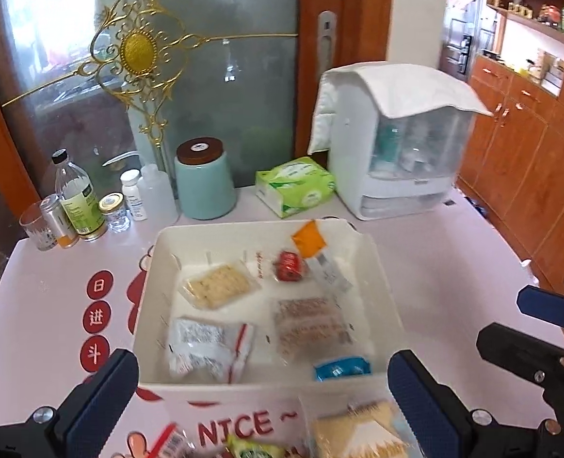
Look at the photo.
At what distance from the camera does the orange-topped stick sachet at (316,253) appear?
42.4cm
At what distance from the camera does the white-and-red foil packet at (208,346) appear?
33.0cm
At what distance from the camera does the shallow white plastic tray at (152,288) appear?
36.6cm
At what distance from the camera does the brown lid at (200,152) appear?
50.3cm
At what distance from the camera does the round pink printed tablecloth at (445,278) appear?
48.3cm
At what distance from the camera does the point at (478,162) appear?
181.7cm
